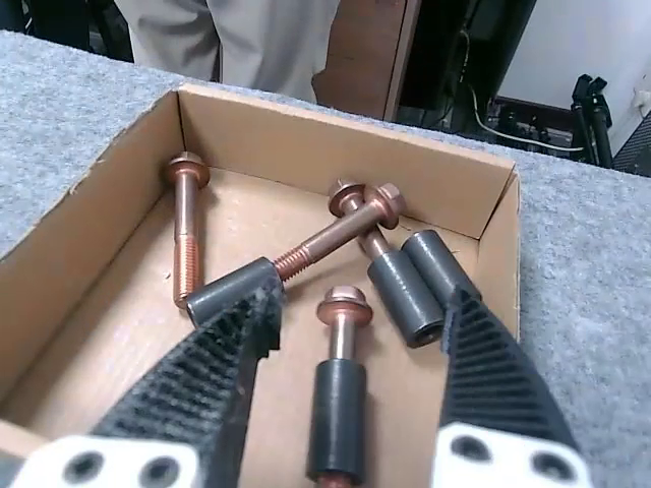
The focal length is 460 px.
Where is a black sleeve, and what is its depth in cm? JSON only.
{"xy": [339, 397], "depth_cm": 14.7}
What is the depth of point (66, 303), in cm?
17.2
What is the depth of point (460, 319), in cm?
12.5
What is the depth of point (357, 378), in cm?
15.3
